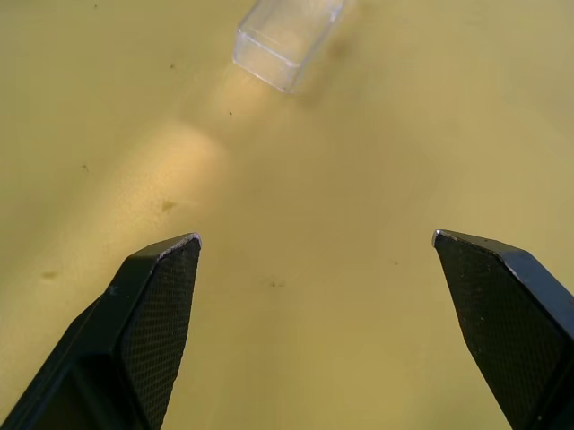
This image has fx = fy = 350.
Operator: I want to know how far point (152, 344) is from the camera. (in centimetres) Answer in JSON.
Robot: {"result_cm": 6.8}
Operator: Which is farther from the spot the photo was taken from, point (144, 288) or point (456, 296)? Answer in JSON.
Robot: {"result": "point (456, 296)"}
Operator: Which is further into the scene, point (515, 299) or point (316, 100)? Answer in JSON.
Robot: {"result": "point (316, 100)"}
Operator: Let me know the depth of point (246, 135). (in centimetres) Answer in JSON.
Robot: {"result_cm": 16.0}
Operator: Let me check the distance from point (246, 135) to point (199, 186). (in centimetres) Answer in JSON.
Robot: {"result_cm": 3.3}
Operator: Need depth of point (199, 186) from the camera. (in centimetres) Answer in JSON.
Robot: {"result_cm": 14.7}
